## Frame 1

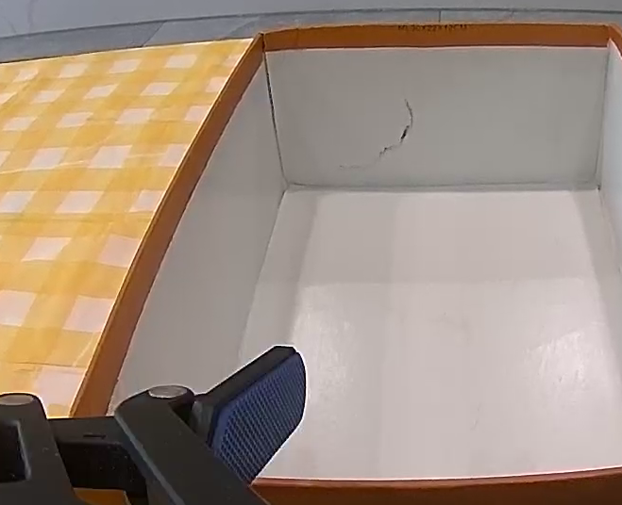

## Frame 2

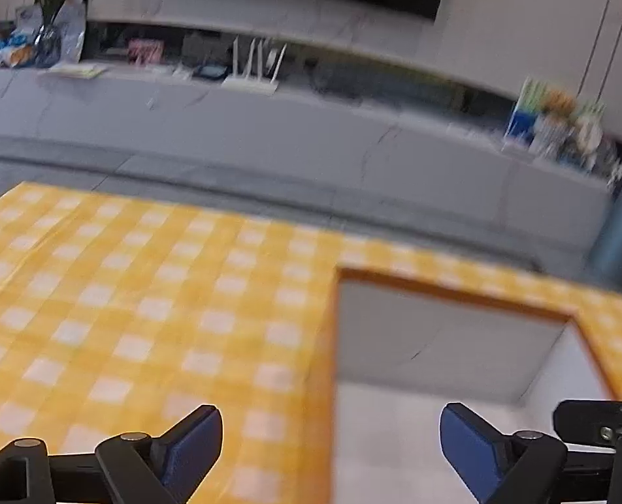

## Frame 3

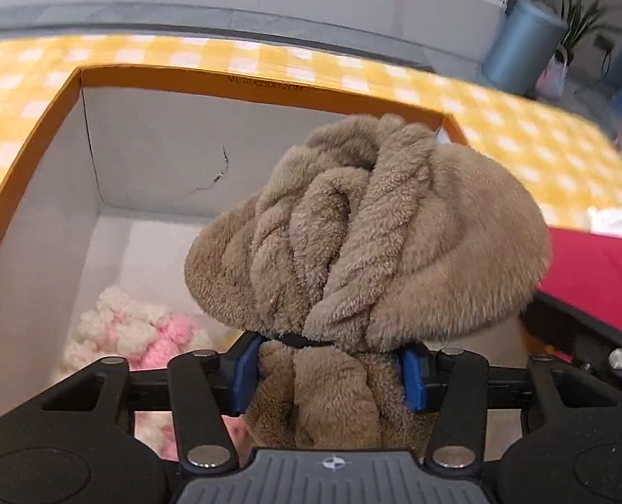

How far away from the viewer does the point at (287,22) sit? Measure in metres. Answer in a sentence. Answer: From where the picture was taken, the point at (287,22) is about 1.372 m away.
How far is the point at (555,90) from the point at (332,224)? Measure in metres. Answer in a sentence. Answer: Measured point to point, the point at (555,90) and the point at (332,224) are 1.928 m apart.
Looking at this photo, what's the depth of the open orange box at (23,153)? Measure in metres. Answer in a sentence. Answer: Looking through the camera, the open orange box at (23,153) is about 0.139 m away.
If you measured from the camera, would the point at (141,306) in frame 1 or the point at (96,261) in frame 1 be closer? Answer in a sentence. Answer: Between the point at (96,261) in frame 1 and the point at (141,306) in frame 1, the nearer to the camera turns out to be the point at (141,306) in frame 1.
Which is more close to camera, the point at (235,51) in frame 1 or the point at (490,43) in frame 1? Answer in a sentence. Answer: In the depth comparison of the point at (235,51) in frame 1 and the point at (490,43) in frame 1, the closer one is the point at (490,43) in frame 1.
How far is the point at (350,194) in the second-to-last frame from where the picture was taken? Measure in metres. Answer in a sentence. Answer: As far as I can tell, the point at (350,194) in the second-to-last frame is 1.739 m from the camera.
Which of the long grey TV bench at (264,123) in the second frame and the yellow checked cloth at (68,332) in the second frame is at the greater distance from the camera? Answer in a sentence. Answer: Looking at the long grey TV bench at (264,123) in the second frame and the yellow checked cloth at (68,332) in the second frame, the one further back is the long grey TV bench.
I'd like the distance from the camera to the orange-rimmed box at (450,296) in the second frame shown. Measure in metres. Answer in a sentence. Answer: The range from the camera to the orange-rimmed box at (450,296) in the second frame shown is 0.366 m.
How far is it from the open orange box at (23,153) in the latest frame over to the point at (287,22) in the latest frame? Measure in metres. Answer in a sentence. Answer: As the crow flies, the open orange box at (23,153) in the latest frame to the point at (287,22) in the latest frame is 1.471 m.
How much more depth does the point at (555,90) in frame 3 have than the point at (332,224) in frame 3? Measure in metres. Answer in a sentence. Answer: From the viewpoint, the point at (555,90) in frame 3 is farther than the point at (332,224) in frame 3 by approximately 1.425 m.
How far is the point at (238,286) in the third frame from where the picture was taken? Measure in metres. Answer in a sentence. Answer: The distance between the camera and the point at (238,286) in the third frame comes out to 0.131 m.
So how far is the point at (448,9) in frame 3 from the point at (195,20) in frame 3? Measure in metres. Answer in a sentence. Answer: The Euclidean distance from the point at (448,9) in frame 3 to the point at (195,20) in frame 3 measures 0.969 m.
